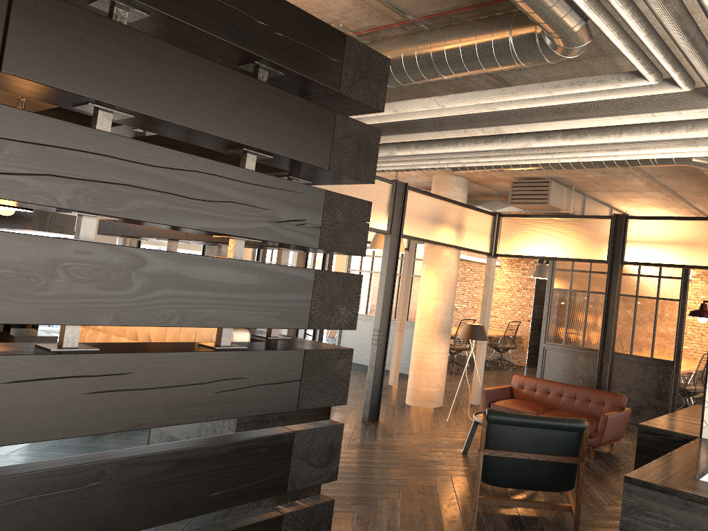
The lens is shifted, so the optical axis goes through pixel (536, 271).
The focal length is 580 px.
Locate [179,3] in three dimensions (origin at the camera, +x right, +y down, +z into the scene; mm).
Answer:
(-1350, -1009, 2170)

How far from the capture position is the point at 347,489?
4.28m

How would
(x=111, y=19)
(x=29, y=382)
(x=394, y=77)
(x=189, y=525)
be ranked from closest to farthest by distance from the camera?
(x=29, y=382) → (x=111, y=19) → (x=189, y=525) → (x=394, y=77)

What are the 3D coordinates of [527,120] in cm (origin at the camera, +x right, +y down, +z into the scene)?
(-6, -98, 374)

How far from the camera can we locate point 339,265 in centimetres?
1555

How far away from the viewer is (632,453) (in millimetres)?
6293

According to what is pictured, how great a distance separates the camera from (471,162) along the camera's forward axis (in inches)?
207

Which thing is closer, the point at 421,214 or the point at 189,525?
the point at 189,525

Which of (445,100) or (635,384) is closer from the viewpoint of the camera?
(445,100)

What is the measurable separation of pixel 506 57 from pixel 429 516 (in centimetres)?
301

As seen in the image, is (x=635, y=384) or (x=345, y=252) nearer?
(x=345, y=252)

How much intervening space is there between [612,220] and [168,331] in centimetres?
524

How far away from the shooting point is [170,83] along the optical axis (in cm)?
216

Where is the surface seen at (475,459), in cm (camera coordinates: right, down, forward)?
(-57, 178, 543)

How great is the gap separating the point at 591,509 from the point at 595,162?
280 cm

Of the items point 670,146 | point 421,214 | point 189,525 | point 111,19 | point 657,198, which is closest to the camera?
point 111,19

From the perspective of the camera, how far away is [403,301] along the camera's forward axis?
9.04 meters

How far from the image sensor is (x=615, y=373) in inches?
324

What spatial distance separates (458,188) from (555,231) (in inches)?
56.4

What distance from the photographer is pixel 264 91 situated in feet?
8.13

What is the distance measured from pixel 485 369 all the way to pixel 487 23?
977 cm

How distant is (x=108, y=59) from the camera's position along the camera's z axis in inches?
78.3

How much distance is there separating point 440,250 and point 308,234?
496 centimetres
